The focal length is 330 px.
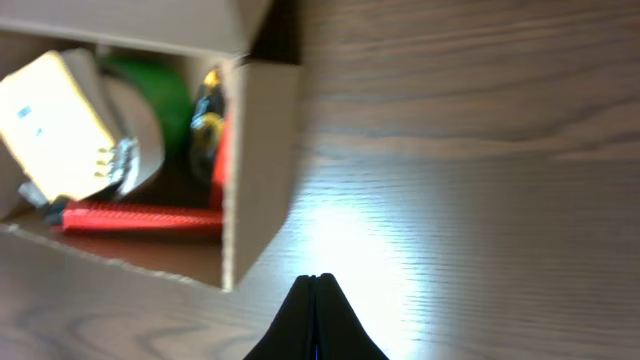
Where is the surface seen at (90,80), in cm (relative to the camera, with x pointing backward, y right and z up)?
(-19.2, -13.6, 5.9)

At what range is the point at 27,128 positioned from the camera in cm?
19.0

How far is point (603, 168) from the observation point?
215 mm

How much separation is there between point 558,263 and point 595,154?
0.275 feet

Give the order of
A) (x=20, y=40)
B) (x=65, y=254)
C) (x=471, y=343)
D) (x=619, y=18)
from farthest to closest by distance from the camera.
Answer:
(x=65, y=254) > (x=471, y=343) > (x=20, y=40) > (x=619, y=18)

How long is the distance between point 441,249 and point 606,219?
111 millimetres

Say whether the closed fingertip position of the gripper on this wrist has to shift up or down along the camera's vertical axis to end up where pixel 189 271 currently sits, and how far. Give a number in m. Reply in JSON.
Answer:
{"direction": "down", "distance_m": 0.028}

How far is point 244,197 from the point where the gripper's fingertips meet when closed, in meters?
0.102

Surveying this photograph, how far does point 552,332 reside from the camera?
10.13 inches

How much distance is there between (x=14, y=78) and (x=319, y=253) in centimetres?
23.7

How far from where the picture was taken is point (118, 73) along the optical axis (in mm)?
221

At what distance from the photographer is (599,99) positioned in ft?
0.669

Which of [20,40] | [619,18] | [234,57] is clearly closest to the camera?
[234,57]

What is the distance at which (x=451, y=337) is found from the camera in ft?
0.921

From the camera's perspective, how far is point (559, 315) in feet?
0.826

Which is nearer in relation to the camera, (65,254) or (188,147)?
(188,147)

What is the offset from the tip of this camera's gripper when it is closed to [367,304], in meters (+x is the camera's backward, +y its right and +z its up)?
(-0.196, 0.045, -0.078)

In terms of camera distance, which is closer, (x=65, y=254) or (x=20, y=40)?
(x=20, y=40)

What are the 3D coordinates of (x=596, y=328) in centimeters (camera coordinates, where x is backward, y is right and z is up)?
(-24.8, 21.5, -11.6)

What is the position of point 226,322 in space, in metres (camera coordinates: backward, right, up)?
(-0.339, -0.095, -0.151)

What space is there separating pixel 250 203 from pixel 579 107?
0.219 meters

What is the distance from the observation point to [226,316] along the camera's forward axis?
0.337m

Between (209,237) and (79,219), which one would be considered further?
(209,237)

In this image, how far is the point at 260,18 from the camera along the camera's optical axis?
158 mm

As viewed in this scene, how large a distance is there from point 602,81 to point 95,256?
352 millimetres

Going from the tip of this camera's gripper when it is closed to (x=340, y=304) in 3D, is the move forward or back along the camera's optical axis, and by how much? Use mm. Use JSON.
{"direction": "back", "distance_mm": 20}

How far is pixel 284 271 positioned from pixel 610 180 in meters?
0.258
